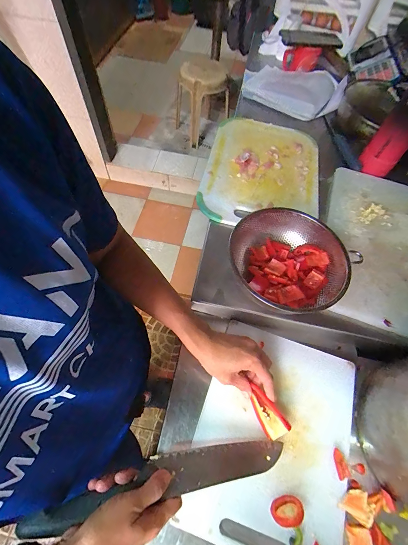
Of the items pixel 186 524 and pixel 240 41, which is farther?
pixel 240 41

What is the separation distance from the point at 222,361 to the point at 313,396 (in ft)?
0.540

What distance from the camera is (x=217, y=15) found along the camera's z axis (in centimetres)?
174.2

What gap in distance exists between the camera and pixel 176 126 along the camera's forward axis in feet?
6.041

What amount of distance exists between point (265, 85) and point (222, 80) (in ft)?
3.081

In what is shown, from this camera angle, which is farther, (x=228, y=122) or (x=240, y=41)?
(x=240, y=41)

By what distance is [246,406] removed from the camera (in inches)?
15.09

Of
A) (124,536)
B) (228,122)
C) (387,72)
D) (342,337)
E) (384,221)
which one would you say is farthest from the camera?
(387,72)

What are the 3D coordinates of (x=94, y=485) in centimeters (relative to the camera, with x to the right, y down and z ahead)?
(-11.6, 22.6, 27.6)

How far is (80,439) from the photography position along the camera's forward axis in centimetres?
25.6

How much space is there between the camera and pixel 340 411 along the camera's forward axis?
0.385 meters

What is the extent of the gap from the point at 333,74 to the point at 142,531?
3.463ft

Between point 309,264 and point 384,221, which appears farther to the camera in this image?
point 384,221

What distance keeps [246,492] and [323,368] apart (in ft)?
0.679

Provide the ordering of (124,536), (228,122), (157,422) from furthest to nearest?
(157,422), (228,122), (124,536)

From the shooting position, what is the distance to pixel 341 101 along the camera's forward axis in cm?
68.8

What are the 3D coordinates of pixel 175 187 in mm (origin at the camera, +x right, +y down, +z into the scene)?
(-173, -510, 1564)

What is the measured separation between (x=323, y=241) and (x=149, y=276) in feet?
0.977

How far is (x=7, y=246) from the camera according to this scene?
16.4 cm

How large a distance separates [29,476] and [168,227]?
1427 mm

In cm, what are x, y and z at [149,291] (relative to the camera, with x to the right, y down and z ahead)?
(-7.8, 2.7, 37.3)

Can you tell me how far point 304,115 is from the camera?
0.711 m

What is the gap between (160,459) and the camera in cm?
31.3
